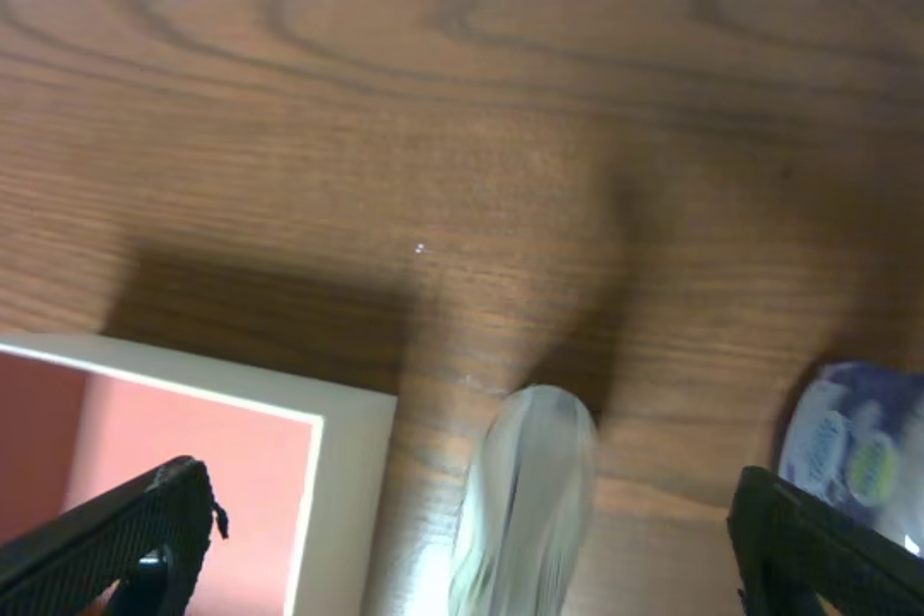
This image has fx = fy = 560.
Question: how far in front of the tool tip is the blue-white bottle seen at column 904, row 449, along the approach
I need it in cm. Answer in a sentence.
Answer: Depth-wise, along the approach, the blue-white bottle seen at column 904, row 449 lies in front of the fingers by 6.1 centimetres.

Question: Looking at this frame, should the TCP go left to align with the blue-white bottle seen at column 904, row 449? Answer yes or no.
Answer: No.

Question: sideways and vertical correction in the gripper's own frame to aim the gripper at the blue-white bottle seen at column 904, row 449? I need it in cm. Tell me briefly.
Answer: Go 13.2 centimetres to the right and 3.6 centimetres down.

